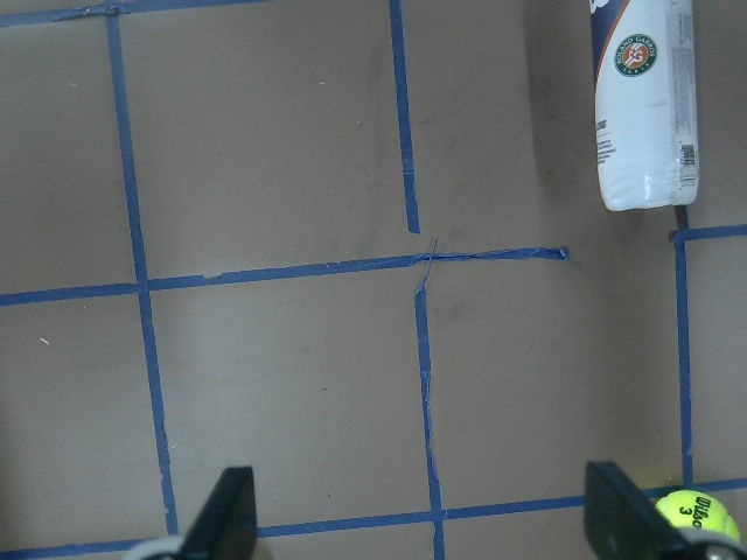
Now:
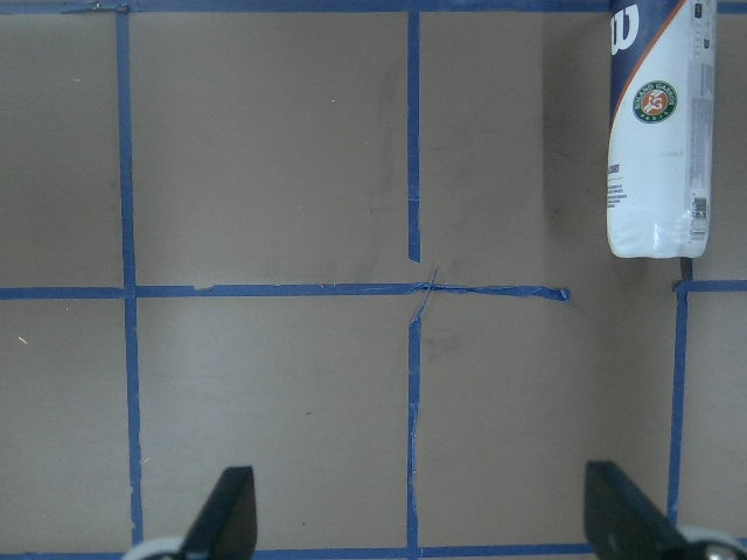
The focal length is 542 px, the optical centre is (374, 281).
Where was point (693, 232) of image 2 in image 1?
[683, 179]
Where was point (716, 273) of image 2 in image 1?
[711, 220]
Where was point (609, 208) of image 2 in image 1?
[600, 164]
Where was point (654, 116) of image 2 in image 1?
[636, 69]
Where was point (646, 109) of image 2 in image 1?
[627, 62]
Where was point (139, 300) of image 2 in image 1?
[152, 293]
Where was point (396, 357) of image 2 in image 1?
[405, 328]
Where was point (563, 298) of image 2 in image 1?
[562, 257]
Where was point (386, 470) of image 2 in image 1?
[405, 438]
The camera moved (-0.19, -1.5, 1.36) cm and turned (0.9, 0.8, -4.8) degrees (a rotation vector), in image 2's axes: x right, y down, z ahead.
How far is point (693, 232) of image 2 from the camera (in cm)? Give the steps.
Match in image 1: (683, 179)
Lens distortion: small
Corrected for the turn = (683, 179) rotated by (-0.9, -0.8, 4.8) degrees = (679, 214)
Shift in y = 214 − 232 = -18 px
Pixels from centre = 214 − 281 = -67 px
Depth = (focal length × move down − pixels from centre × move ahead) / shift = (542 × (-1.5) − (-67) × 1.36) / (-18) = (-813 − (-91.12)) / (-18) = -721.88 / (-18) = 40.1 cm
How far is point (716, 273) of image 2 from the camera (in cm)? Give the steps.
Match in image 1: (711, 220)
Lens distortion: small
Corrected for the turn = (711, 220) rotated by (-0.9, -0.8, 4.8) degrees = (704, 257)
Shift in y = 257 − 273 = -16 px
Pixels from centre = 257 − 281 = -24 px
Depth = (focal length × move down − pixels from centre × move ahead) / shift = (542 × (-1.5) − (-24) × 1.36) / (-16) = (-813 − (-32.64)) / (-16) = -780.36 / (-16) = 48.8 cm
